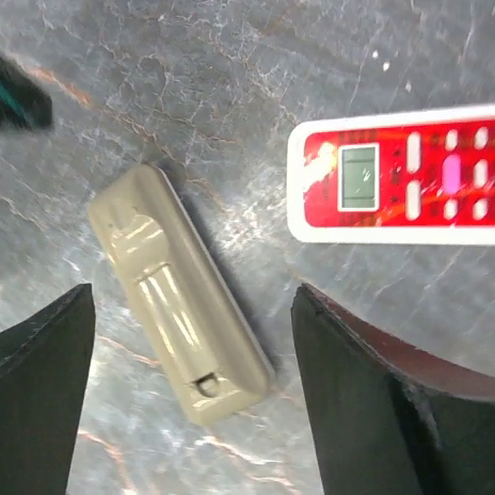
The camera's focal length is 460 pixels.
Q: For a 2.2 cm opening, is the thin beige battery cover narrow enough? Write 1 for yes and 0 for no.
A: 0
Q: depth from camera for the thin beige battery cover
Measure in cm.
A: 21.6 cm
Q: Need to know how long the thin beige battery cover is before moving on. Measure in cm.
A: 12.9 cm
